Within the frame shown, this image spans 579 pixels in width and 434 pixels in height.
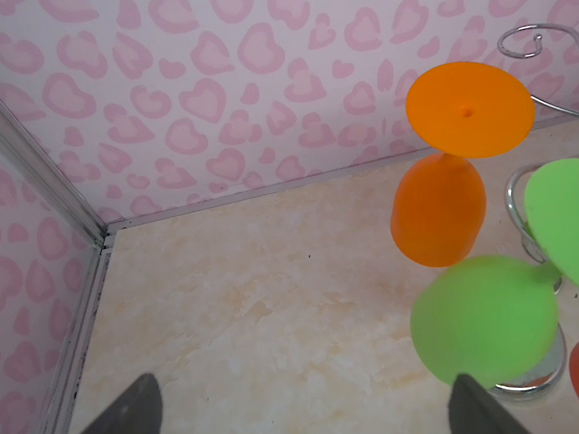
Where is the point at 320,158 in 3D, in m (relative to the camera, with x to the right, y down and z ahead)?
(0.061, -0.110, 0.677)

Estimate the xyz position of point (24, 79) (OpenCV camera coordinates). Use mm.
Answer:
(-382, -188, 504)

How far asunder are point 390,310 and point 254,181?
35.3 cm

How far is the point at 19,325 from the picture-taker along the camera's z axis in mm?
537

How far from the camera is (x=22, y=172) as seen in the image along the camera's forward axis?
0.579m

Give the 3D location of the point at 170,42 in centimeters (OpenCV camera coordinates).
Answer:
(-17.1, -23.6, 49.4)

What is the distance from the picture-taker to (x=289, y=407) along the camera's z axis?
0.448 metres

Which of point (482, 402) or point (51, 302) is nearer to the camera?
point (482, 402)

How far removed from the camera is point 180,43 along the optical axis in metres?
0.496

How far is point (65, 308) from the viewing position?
2.079ft

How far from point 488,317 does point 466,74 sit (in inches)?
5.83

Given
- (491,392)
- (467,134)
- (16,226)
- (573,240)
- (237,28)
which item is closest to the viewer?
(573,240)

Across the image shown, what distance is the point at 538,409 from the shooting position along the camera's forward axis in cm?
39.6

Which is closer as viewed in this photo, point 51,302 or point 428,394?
point 428,394

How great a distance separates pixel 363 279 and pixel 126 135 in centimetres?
44.9

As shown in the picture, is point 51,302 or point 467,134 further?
point 51,302

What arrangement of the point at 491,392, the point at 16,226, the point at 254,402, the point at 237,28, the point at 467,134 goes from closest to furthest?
the point at 467,134, the point at 491,392, the point at 254,402, the point at 237,28, the point at 16,226

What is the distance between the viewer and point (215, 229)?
2.116 ft

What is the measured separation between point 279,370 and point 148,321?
0.735ft

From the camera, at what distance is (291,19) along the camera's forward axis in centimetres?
49.1

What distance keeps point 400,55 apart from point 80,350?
2.214ft

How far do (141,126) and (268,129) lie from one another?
0.212 meters

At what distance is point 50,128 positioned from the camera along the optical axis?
1.851 feet
